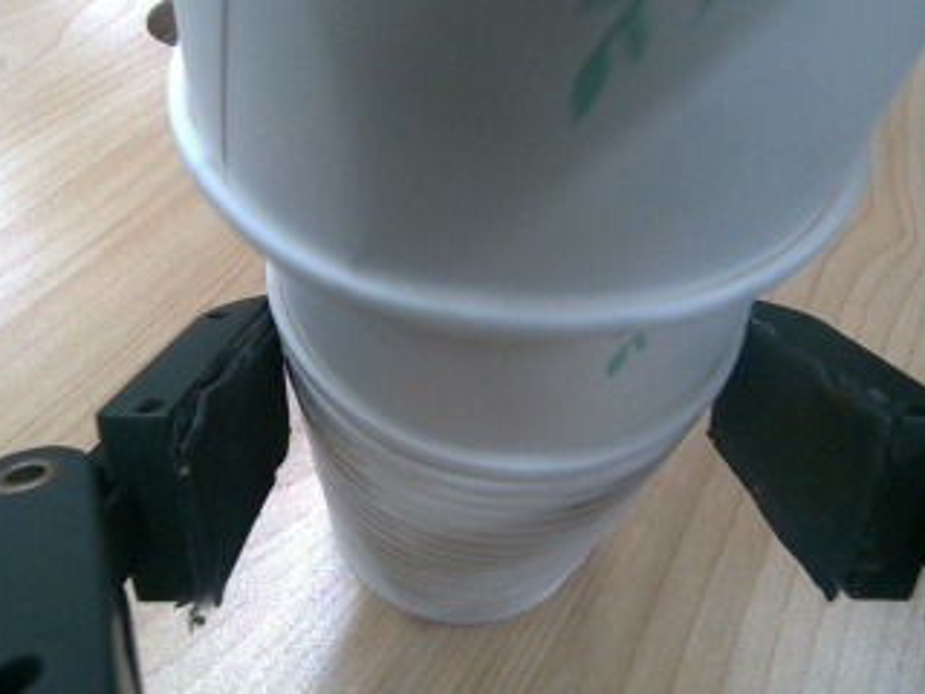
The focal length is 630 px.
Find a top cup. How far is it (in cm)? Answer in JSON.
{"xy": [489, 160], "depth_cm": 4.1}
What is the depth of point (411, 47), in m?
0.04
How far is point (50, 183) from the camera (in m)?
0.23
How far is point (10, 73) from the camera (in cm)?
26.1
